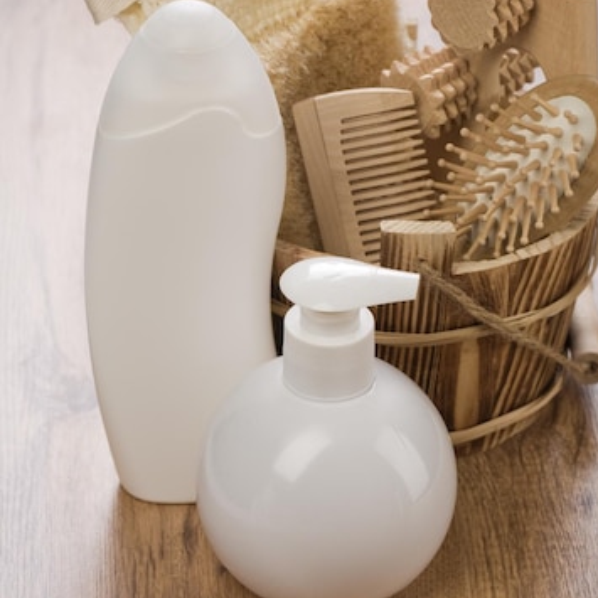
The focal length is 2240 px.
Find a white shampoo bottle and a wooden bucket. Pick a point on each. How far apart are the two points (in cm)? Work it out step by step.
White shampoo bottle: pixel (182, 241), depth ≈ 90.5 cm
Wooden bucket: pixel (485, 327), depth ≈ 94.3 cm
Gap in the image plane ≈ 13.0 cm
Depth gap = 94.3 − 90.5 = 3.8 cm
Total distance = √(gap in the image plane² + depth gap²) = √(13.0² + 3.8²) = 13.5 cm
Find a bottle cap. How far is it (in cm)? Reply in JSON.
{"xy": [336, 324], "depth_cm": 84.8}
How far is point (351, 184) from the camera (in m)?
0.974
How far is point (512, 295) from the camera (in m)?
0.935
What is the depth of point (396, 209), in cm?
97.8
